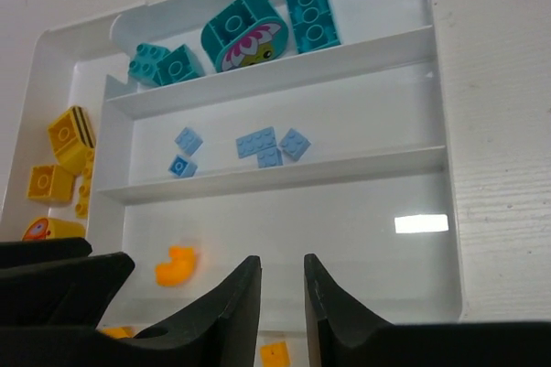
1. From the wrist camera's view, if the gripper slides right, is it moving toward or away from the small light blue lego at pixel (188,140)?
away from
2. Bucketing x into two bins where bin 0 is the right half, which does the curved orange lego at pixel (171,273) fall in, column 0 or column 1?
column 1
3. Which way should a virtual pan shift the view, left or right, so that the small light blue lego at pixel (188,140) drifts toward the centre?
left
4. In the picture, is moving to the white tray at pixel (364,99) from the centre a move away from or towards the right edge?
towards
